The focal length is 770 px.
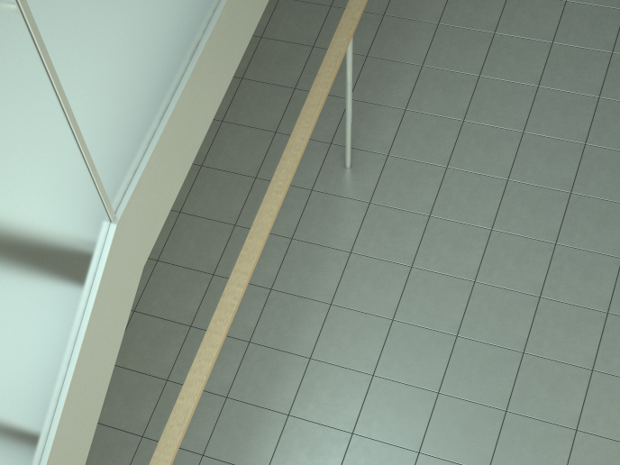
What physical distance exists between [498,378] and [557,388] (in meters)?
0.27

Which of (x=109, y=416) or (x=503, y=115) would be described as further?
(x=503, y=115)

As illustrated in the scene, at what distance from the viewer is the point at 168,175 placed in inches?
99.5

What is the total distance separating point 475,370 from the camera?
12.2 ft

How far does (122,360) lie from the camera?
3867 mm

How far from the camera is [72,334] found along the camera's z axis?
2116mm

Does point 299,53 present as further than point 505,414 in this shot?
Yes

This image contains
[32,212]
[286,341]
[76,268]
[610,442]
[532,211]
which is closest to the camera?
[32,212]

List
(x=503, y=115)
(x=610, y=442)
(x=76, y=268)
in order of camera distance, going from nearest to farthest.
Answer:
(x=76, y=268) < (x=610, y=442) < (x=503, y=115)

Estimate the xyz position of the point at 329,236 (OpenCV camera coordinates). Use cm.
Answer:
(10, 3, 426)

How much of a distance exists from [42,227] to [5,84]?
1.09ft

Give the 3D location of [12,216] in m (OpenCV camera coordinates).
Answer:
(-0.66, -0.04, 1.79)

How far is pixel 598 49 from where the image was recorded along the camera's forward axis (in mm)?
4924

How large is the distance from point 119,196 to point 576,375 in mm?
2406

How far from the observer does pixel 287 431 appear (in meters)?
3.58

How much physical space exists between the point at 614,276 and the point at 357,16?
170 cm

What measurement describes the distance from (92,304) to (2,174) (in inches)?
21.0

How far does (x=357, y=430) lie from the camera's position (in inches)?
140

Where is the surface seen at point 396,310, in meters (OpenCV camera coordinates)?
(0.44, 0.38, 3.96)

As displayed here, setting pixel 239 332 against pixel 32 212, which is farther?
pixel 239 332

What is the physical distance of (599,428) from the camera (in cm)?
352

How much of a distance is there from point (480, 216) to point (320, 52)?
57.2 inches

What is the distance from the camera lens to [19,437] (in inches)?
75.3
